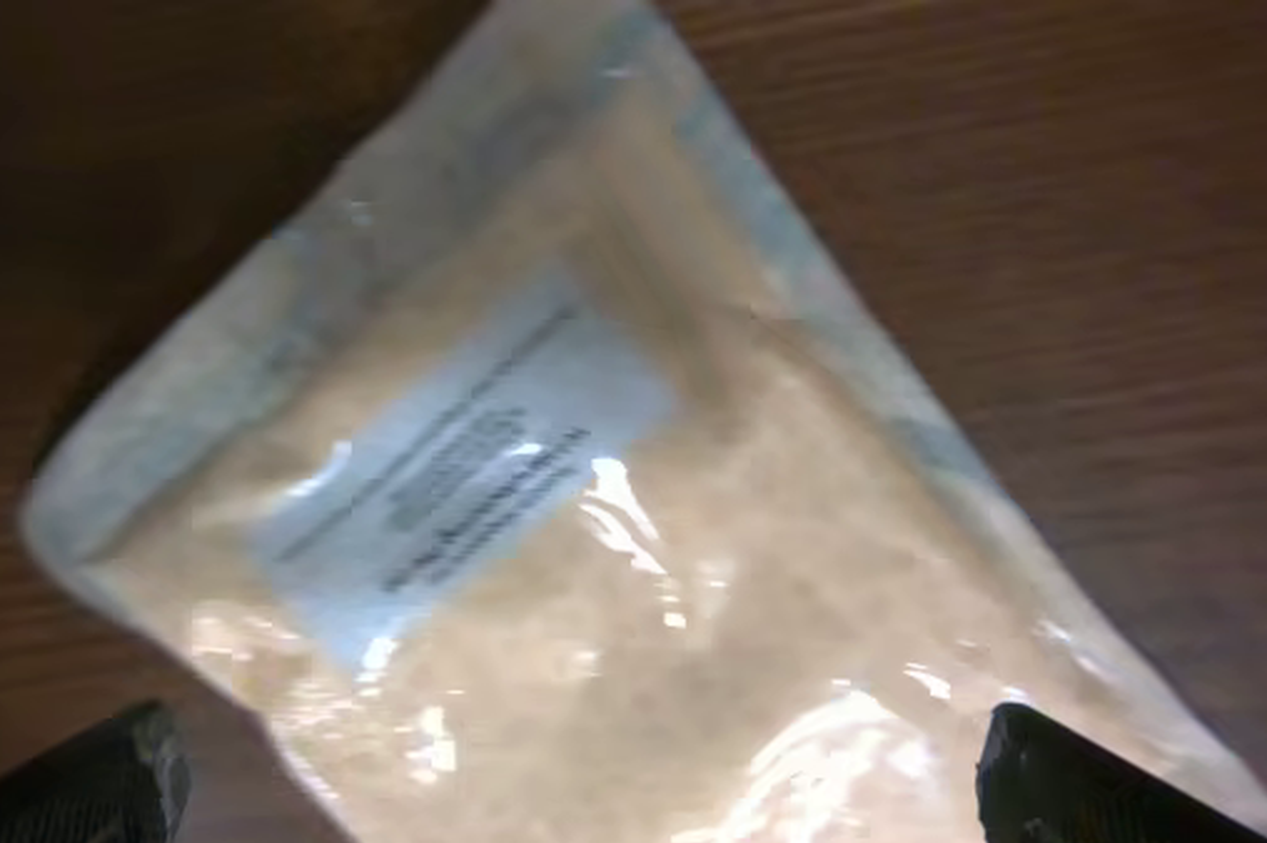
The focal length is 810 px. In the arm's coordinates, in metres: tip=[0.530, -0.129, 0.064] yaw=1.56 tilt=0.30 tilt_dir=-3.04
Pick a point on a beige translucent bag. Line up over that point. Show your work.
Beige translucent bag: pixel (527, 487)
Going straight down, the gripper lands at: (594, 595)
Error right in the image ≈ -0.012 m
Error up in the image ≈ 0.020 m
Image right, in the arm's axes = (cos(yaw), sin(yaw)) = (cos(1.56), sin(1.56)) = (0.011, 1.000)
Image up, in the arm's axes = (-sin(yaw), cos(yaw)) = (-1.000, 0.011)
Move = error right × image right + error up × image up = -0.012 × (0.011, 1.000) + 0.020 × (-1.000, 0.011) = (-0.020, -0.012) m
Target = tip + move = (0.530, -0.129) + (-0.020, -0.012) = (0.510, -0.141) m
Distance to move = √((-0.020)² + (-0.012)²) = 0.023 m
Lined up to begin with (within 0.02 m)? 0.023 ≥ 0.02, so no
